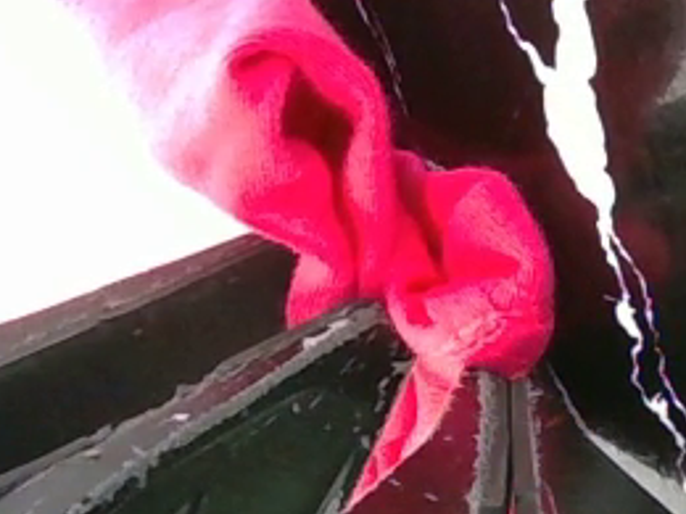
### What's the camera's distance to the shirt seen at <236, 90>? Round it. Spell it out.
fourteen centimetres

### Please give distance of the shirt seen at <236, 90> from the point at <215, 278>. Round it. Spell it out.
three centimetres

### Quick sanity check: the point at <51, 452> more than 30 centimetres out from the camera? Answer yes or no.
no

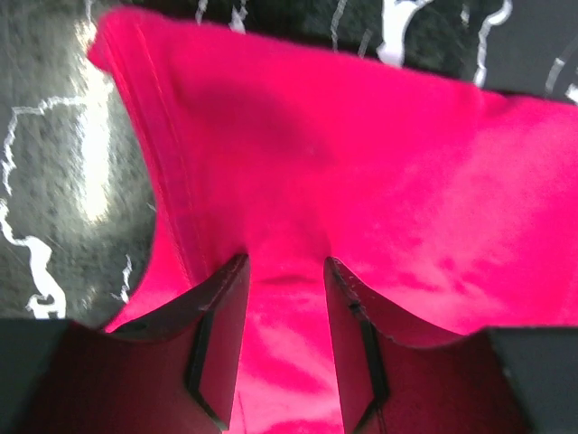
### What's the camera's distance to the red cloth seen at <361, 154>? Round it. Spell it out.
thirteen centimetres

### Please give distance of the point at <286, 300> from the red cloth seen at <361, 154>. Round it. Spell it out.
eight centimetres

### Quick sanity check: the point at <256, 178> more than 30 centimetres out from the camera? Answer yes or no.
no

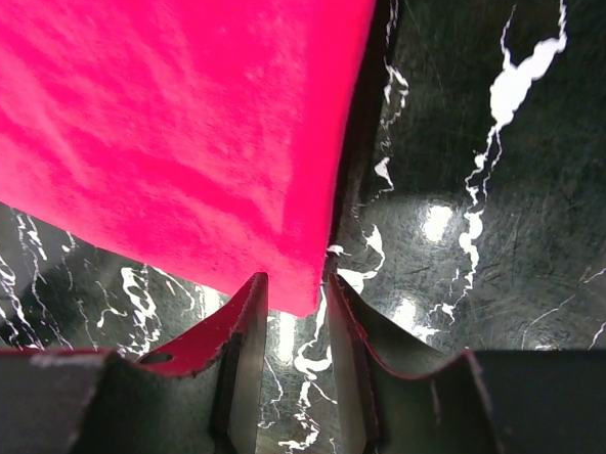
### What's the camera's distance to the point at <391, 205>? Round it. Spell it out.
sixteen centimetres

### Please give distance of the shirt seen at <175, 122> from the point at <167, 312>. Round it. Spell it out.
fifteen centimetres

### Quick sanity check: the point at <167, 312> more than 50 centimetres out from the camera? Answer yes or no.
no

